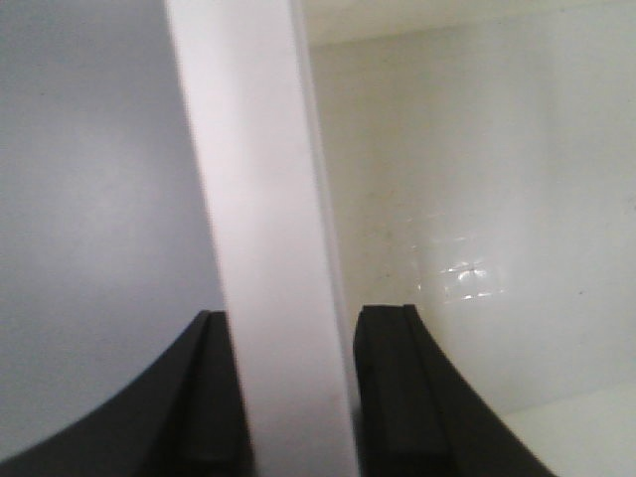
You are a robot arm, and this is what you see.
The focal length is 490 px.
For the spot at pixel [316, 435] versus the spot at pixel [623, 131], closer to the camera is the spot at pixel [316, 435].
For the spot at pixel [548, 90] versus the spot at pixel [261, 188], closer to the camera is the spot at pixel [261, 188].
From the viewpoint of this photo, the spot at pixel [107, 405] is 7.4 centimeters away.
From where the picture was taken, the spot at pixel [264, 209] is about 7.6 centimeters away.
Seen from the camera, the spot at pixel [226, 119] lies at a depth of 7.5 centimeters.
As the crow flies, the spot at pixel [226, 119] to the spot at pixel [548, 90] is 28.0 centimeters.
